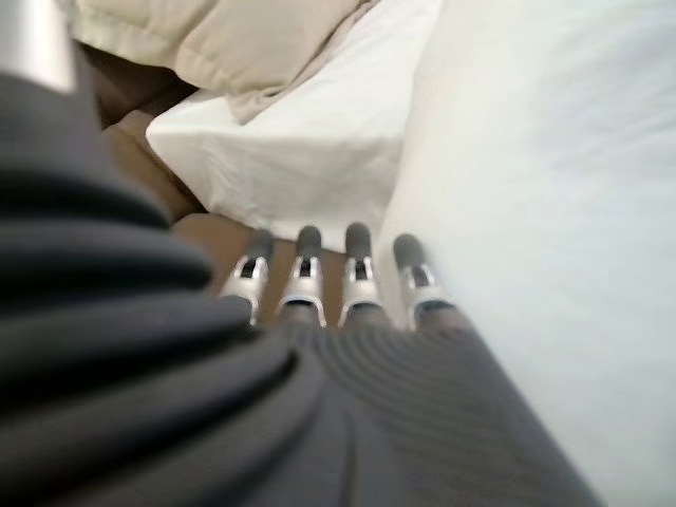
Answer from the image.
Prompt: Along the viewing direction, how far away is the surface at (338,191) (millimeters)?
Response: 393 millimeters.

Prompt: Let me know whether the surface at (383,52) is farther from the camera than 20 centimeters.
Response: Yes.

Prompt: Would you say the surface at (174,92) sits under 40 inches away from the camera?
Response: Yes.

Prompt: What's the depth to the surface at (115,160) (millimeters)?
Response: 481 millimeters.

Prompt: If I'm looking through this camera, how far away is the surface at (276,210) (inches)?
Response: 18.1 inches.

